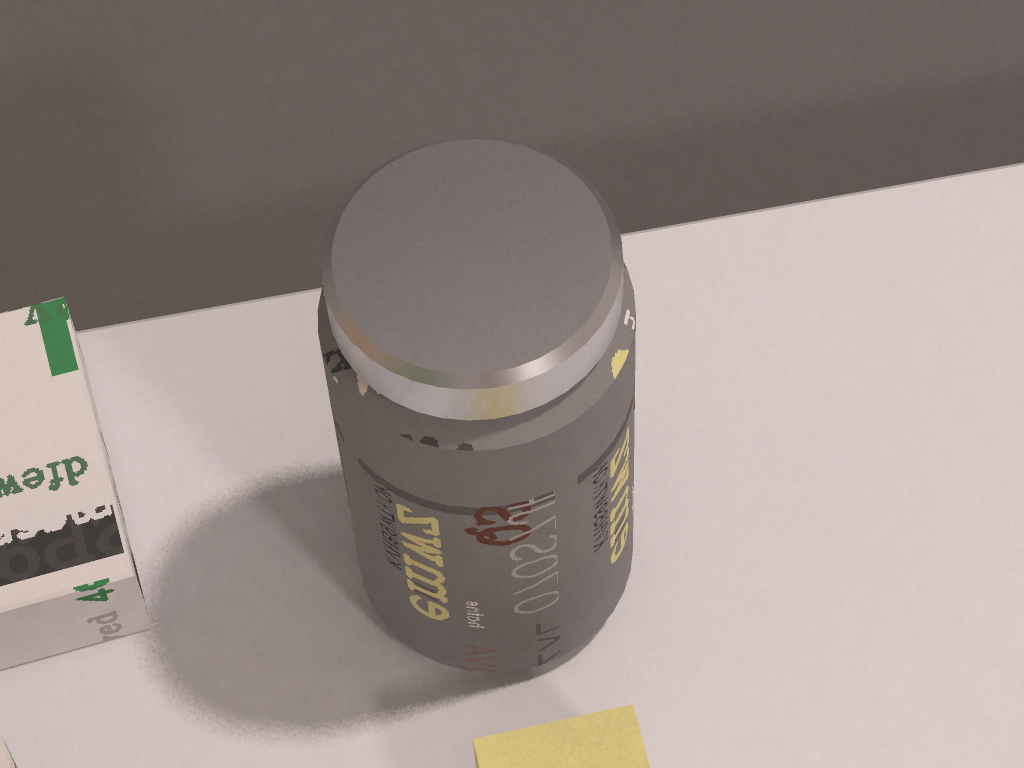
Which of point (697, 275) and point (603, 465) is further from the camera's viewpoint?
point (697, 275)

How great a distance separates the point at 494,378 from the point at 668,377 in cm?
14.6

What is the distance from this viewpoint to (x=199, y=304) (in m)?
0.82

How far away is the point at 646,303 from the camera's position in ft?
2.10

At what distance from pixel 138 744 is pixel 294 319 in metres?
0.11

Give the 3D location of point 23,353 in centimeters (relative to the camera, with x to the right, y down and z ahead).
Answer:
(-10.8, -0.7, 60.5)

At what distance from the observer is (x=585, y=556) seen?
0.55 metres

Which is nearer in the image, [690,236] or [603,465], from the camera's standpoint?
[603,465]

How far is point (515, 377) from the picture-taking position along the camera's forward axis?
48.7 cm

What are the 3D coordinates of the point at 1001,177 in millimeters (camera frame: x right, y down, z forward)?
(117, -49, 653)

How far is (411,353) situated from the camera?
489mm

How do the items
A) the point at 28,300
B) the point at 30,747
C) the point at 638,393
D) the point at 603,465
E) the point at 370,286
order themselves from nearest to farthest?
the point at 370,286 → the point at 603,465 → the point at 30,747 → the point at 638,393 → the point at 28,300

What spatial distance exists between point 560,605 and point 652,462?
63 millimetres

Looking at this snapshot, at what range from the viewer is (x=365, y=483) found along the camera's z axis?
1.754 ft

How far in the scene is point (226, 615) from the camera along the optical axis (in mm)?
601

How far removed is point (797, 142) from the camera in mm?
811

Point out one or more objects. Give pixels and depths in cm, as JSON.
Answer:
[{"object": "jar", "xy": [483, 399], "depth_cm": 49.1}]

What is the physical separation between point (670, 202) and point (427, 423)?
33.5cm
